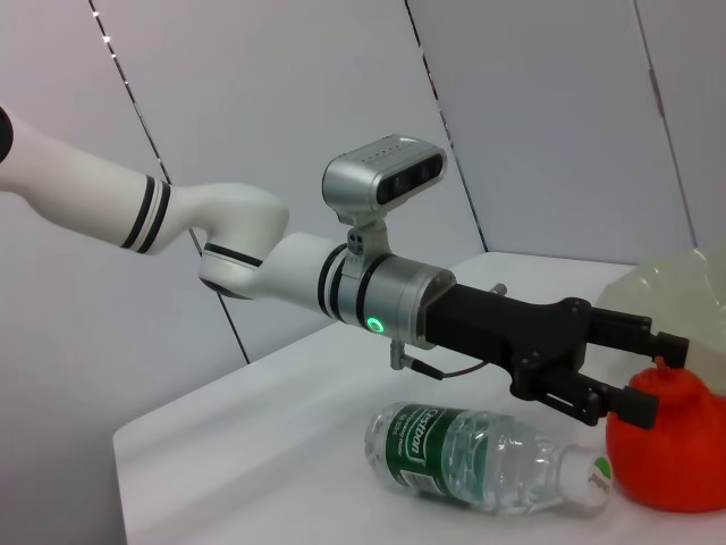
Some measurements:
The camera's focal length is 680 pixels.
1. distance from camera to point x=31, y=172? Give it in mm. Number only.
493
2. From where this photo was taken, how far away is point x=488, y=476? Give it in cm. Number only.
42.2
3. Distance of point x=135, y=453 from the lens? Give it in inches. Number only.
30.8
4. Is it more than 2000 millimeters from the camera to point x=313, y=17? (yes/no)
No.
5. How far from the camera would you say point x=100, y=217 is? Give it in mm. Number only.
524
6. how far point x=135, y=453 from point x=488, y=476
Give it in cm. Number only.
49.9
